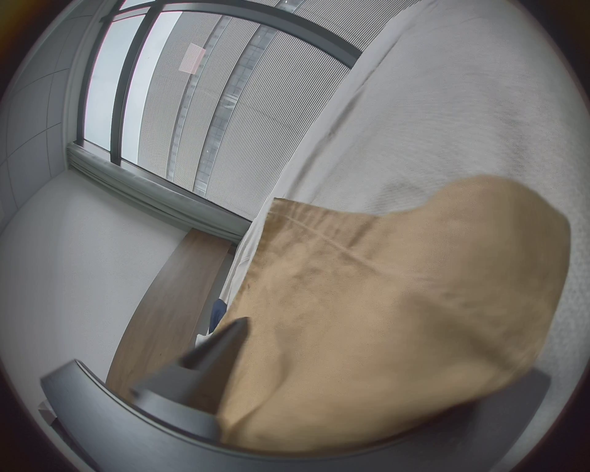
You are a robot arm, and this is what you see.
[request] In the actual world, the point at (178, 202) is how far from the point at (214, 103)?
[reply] 30.2in
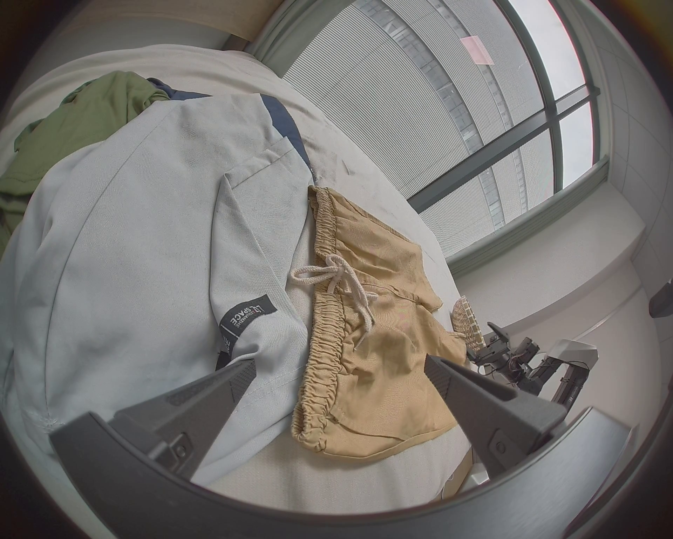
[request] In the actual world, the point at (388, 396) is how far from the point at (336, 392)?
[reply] 4.7in
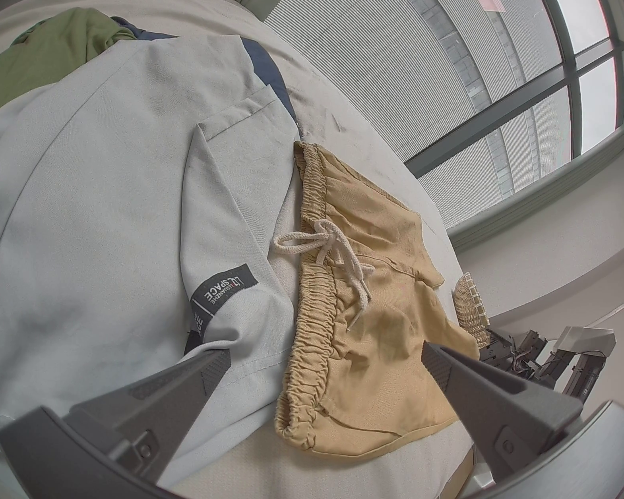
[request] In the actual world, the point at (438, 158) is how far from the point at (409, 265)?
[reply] 51.5in
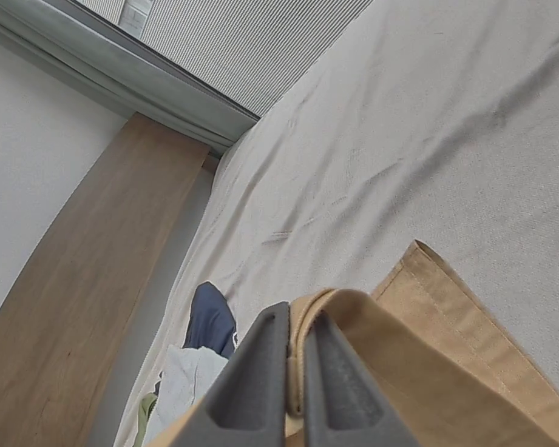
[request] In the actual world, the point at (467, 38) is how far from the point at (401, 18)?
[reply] 10.2in
